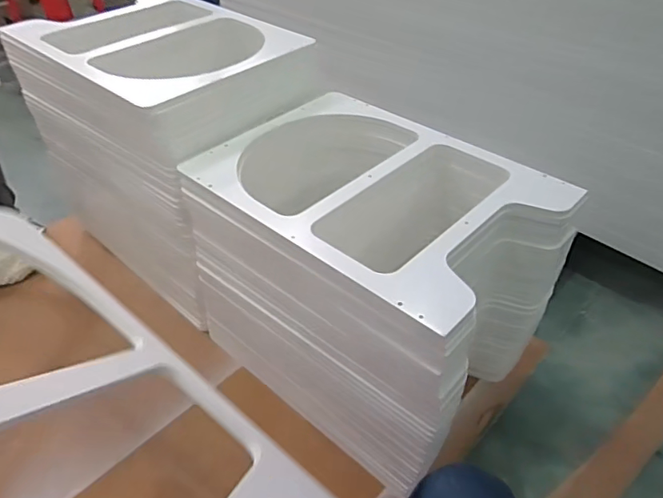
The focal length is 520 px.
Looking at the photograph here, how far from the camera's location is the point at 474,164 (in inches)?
40.40

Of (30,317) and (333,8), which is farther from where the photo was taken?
(333,8)

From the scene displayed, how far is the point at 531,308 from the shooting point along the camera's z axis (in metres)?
1.021

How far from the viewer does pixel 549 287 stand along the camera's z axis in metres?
1.012

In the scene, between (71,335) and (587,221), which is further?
(587,221)

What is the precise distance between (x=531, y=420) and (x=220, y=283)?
808 mm

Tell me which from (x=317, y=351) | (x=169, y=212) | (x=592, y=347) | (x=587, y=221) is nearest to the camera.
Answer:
(x=317, y=351)

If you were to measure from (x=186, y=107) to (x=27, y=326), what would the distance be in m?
0.764

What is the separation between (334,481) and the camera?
96.3 cm

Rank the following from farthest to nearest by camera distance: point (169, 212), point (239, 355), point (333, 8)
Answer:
point (333, 8) → point (239, 355) → point (169, 212)

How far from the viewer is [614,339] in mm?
1368

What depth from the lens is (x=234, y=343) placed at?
1.134 m

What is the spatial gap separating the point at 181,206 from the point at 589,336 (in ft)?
3.816

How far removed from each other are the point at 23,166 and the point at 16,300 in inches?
49.35

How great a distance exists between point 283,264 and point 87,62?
58.2cm

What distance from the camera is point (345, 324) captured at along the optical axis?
0.810 metres

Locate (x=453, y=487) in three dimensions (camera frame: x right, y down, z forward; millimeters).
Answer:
(153, 298, 644)

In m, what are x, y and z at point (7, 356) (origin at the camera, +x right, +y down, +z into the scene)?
(-0.759, 0.253, 1.238)

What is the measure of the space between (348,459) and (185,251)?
1.704 ft

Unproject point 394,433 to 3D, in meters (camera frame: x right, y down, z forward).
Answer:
(0.103, 0.300, 0.840)

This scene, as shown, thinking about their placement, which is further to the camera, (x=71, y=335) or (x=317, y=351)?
(x=71, y=335)

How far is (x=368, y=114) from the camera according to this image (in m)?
1.081

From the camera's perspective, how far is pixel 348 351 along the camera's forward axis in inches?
32.74
